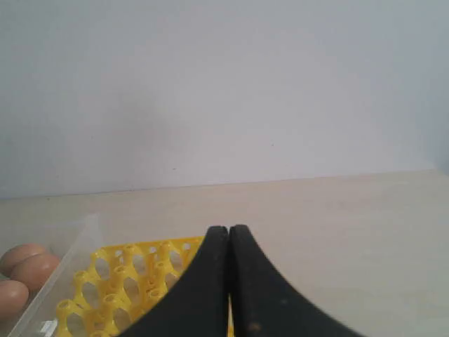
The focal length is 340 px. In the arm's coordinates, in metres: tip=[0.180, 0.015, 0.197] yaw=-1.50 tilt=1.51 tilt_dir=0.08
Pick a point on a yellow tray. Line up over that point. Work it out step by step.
Yellow tray: pixel (122, 281)
Where the gripper would land: below the picture
Gap right in the picture ~ -0.121 m
Gap up in the picture ~ 0.197 m
Picture right, in the arm's axes = (cos(yaw), sin(yaw)) = (cos(-1.50), sin(-1.50)) = (0.071, -0.997)
Picture up, in the arm's axes = (-sin(yaw), cos(yaw)) = (0.997, 0.071)
Move = gap right * picture right + gap up * picture up = -0.121 * (0.071, -0.997) + 0.197 * (0.997, 0.071) = (0.188, 0.135) m
Goal = tip + move = (0.180, 0.015) + (0.188, 0.135) = (0.368, 0.150) m
Length of the move = sqrt(0.188**2 + 0.135**2) = 0.231 m
Lined up to begin with (within 0.02 m)? 0.231 >= 0.02, so no
